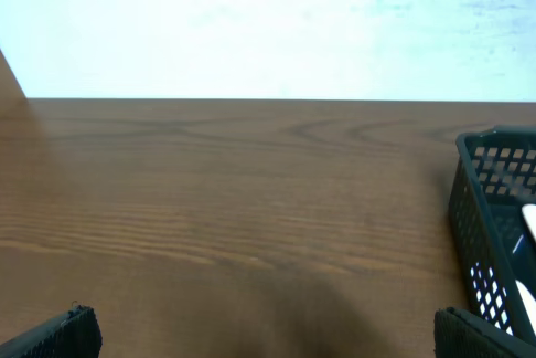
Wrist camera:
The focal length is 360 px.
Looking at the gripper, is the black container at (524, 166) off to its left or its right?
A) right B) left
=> A
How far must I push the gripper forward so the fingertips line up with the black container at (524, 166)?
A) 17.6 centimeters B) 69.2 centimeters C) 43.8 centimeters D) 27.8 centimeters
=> D
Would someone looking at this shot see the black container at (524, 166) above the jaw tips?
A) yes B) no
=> A
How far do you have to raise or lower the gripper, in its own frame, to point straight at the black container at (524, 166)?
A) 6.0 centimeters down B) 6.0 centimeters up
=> A
